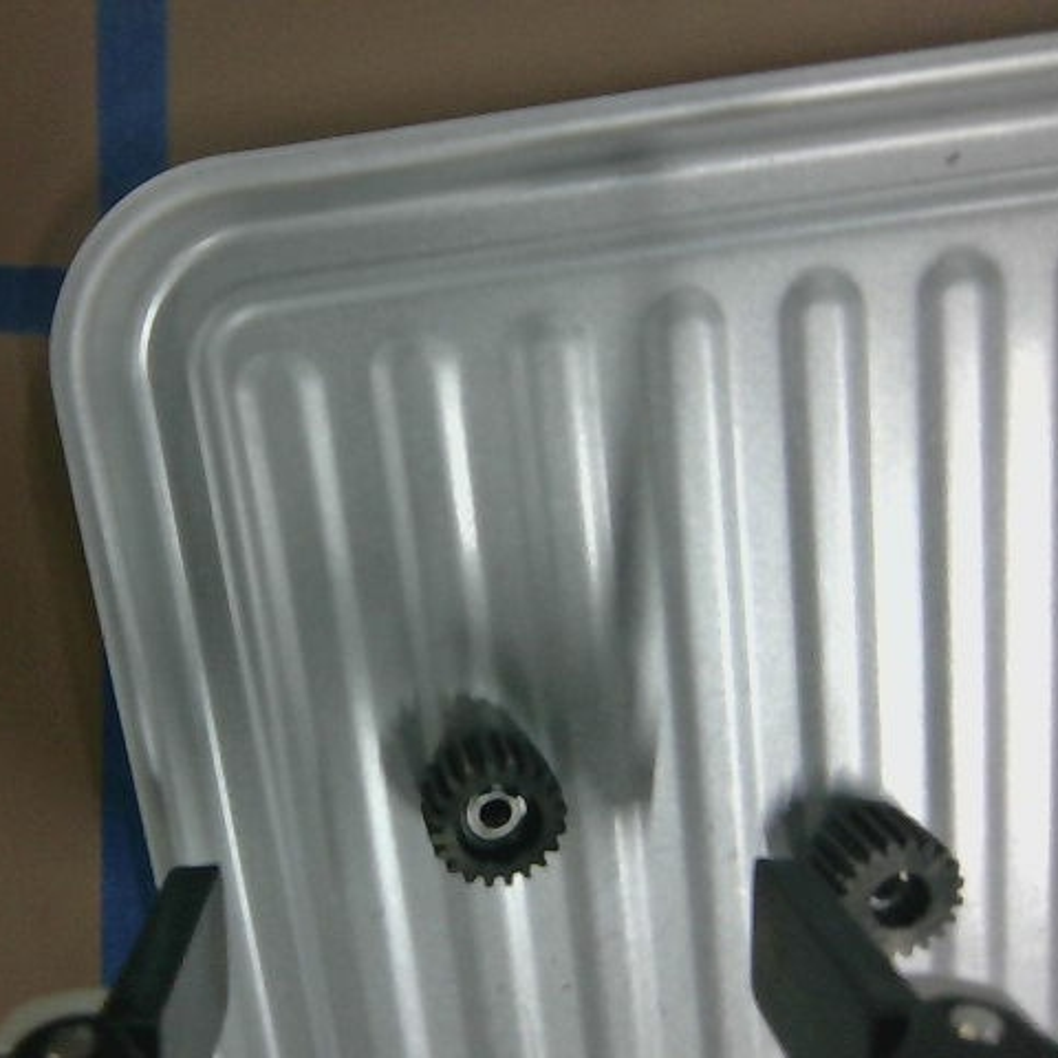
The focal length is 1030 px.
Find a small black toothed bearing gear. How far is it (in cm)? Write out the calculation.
Location: (494, 803)
Edges: (467, 730), (515, 874)
Apparent size = √((515 - 467)² + (874 - 730)²) = 152 px
True size ≈ 2.3 cm
Distance from the camera = focal length · true size / apparent size = 1030 · 2.3 / 152 = 15.6 cm
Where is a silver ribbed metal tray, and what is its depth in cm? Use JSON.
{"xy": [664, 419], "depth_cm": 15.6}
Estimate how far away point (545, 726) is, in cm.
16.7
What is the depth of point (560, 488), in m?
0.158
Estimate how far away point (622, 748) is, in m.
0.168
